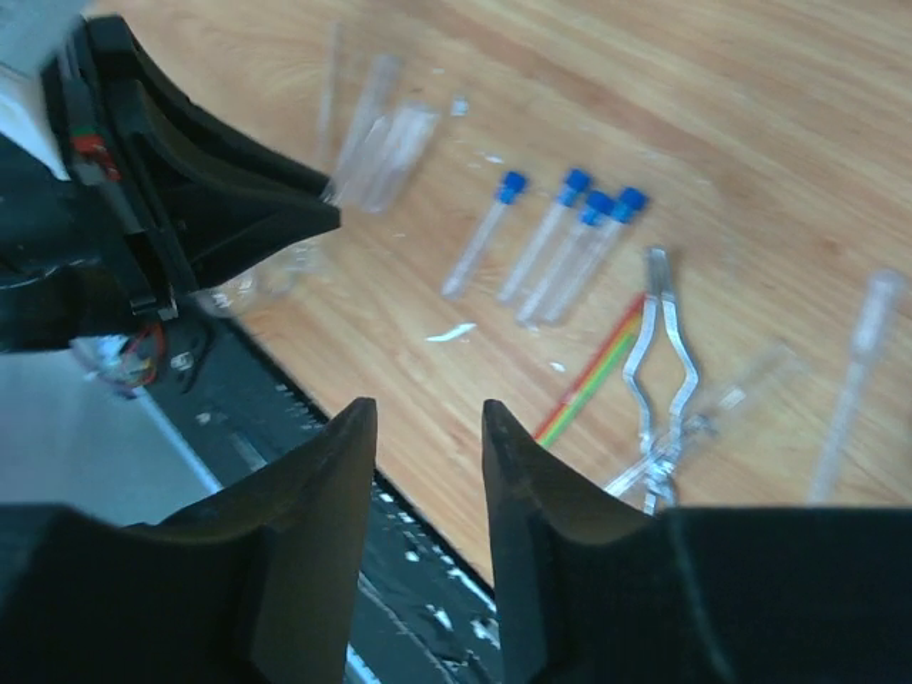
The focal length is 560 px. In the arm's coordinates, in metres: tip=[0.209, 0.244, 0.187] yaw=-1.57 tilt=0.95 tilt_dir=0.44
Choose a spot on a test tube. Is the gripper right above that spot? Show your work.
Test tube: pixel (577, 181)
Going straight down, the gripper lands at: (602, 364)
Offset right in the image ≈ -0.011 m
Offset up in the image ≈ 0.096 m
Image right, in the arm's axes = (cos(yaw), sin(yaw)) = (cos(-1.57), sin(-1.57)) = (0.001, -1.000)
Image up, in the arm's axes = (-sin(yaw), cos(yaw)) = (1.000, 0.001)
Move = offset right × image right + offset up × image up = -0.011 × (0.001, -1.000) + 0.096 × (1.000, 0.001) = (0.096, 0.011) m
New position = tip + move = (0.209, 0.244) + (0.096, 0.011) = (0.305, 0.255) m
Length of the move = √(0.096² + 0.011²) = 0.097 m
Lined up (within 0.02 m)? 0.097 ≥ 0.02, so no
